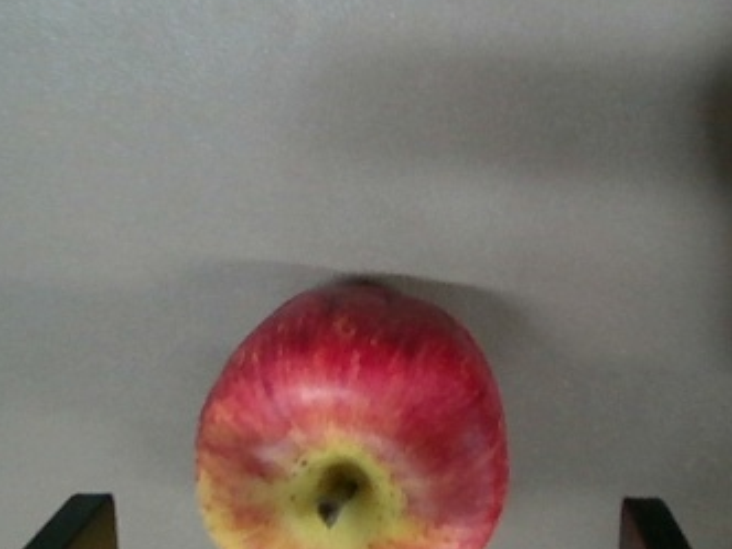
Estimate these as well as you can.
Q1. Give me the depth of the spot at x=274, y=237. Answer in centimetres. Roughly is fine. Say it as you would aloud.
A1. twenty-four centimetres

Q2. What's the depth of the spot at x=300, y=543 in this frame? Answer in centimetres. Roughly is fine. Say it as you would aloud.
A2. eighteen centimetres

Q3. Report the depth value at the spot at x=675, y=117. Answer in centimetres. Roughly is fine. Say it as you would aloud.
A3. twenty-one centimetres

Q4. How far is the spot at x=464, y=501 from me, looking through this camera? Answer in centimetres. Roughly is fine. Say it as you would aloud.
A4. eighteen centimetres

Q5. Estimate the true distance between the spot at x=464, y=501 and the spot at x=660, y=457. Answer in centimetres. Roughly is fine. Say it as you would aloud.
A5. nine centimetres

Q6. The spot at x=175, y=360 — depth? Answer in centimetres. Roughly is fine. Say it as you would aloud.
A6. twenty-five centimetres

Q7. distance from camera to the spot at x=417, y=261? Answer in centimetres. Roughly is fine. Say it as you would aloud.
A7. twenty-three centimetres

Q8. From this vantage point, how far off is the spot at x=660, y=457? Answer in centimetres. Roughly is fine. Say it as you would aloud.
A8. twenty-four centimetres

